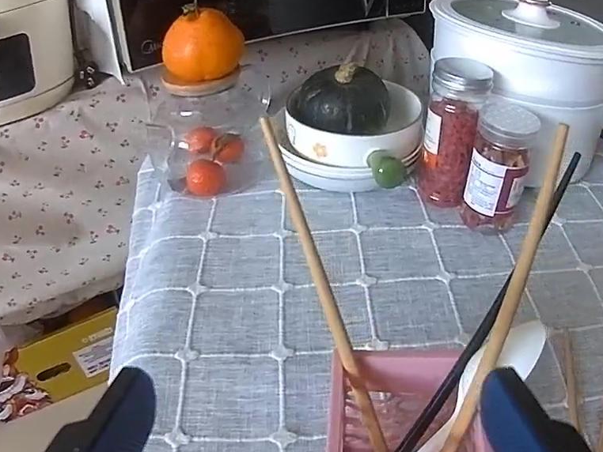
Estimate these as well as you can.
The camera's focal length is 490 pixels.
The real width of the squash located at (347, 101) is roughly 10.1 centimetres.
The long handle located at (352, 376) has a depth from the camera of 24.1 centimetres.
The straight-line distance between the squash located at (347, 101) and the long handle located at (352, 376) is 32.1 centimetres.
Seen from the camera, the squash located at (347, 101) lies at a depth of 48.0 centimetres.
